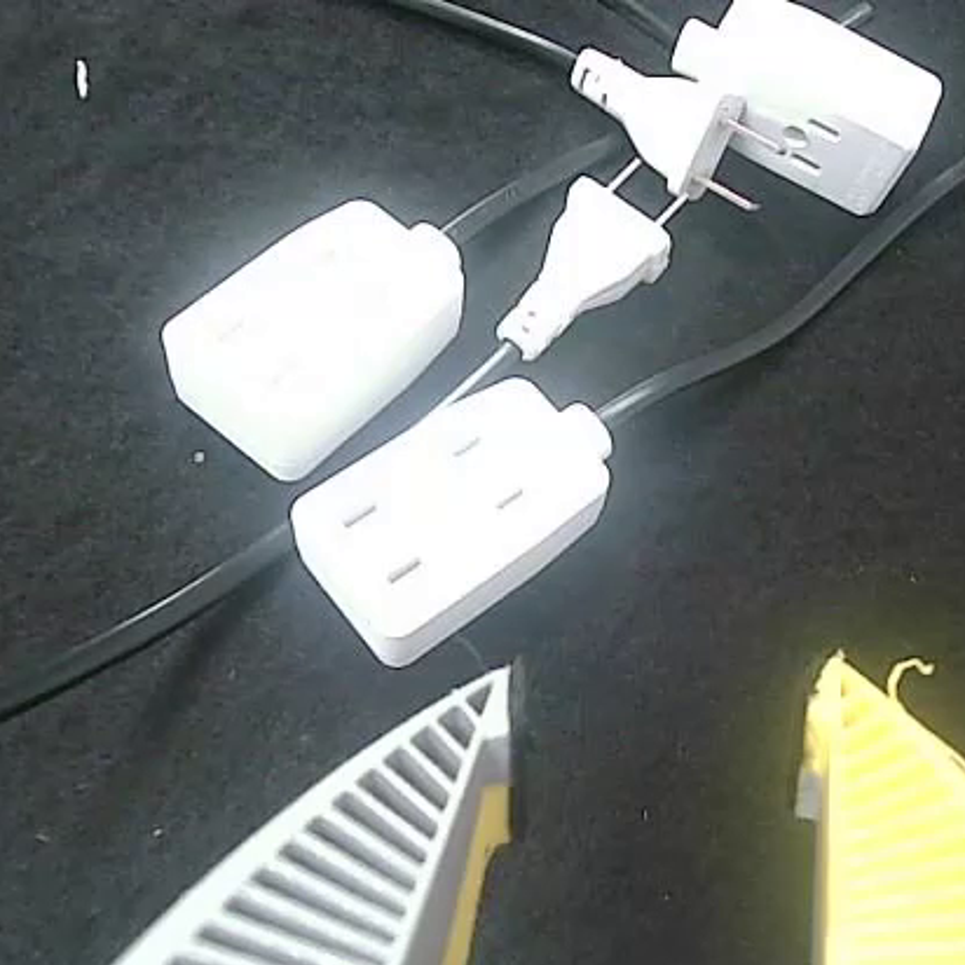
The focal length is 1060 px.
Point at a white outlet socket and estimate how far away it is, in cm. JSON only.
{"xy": [450, 514], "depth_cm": 17.5}
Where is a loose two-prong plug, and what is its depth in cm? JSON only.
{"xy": [654, 115], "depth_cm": 22.5}
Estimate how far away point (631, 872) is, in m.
0.175
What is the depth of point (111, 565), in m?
0.179
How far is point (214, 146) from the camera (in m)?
0.217
